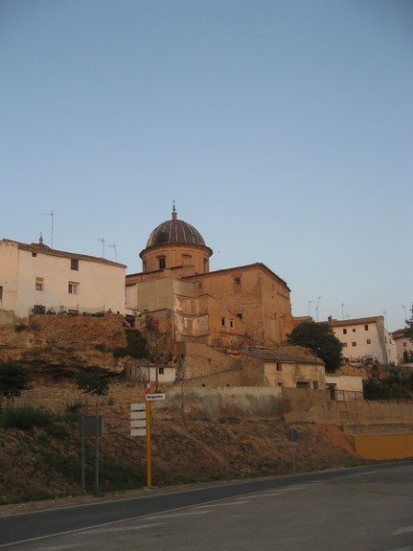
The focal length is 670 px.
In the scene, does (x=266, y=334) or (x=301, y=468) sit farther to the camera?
(x=266, y=334)

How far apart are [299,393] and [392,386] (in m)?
20.0

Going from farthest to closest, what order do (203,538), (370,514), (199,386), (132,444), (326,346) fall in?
(326,346)
(199,386)
(132,444)
(370,514)
(203,538)

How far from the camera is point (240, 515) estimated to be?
1364 centimetres

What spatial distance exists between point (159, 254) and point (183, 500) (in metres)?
56.1

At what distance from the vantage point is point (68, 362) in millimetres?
46702

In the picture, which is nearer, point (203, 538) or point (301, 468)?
point (203, 538)

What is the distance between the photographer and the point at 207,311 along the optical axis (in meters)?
61.7

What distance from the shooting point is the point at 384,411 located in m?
55.5

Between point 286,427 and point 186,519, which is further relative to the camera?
point 286,427

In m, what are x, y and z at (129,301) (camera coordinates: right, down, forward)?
(-7.42, 2.51, 64.34)

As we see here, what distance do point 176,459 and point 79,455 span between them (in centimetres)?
705

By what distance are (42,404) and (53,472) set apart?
13.4 m

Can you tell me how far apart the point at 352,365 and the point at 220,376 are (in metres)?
23.3

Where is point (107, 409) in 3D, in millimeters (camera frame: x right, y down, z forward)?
(-5600, 7614, 37713)

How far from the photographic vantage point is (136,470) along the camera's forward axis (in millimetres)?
27253

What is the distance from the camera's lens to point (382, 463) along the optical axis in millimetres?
43608

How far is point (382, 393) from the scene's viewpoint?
64287mm

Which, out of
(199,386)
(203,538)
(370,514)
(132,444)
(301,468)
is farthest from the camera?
(199,386)

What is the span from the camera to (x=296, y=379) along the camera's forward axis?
186 feet

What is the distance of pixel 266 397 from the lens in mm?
48903

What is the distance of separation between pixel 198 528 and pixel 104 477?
14.3 metres

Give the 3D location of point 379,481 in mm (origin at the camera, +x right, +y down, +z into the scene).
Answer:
(5739, 6819, 22021)
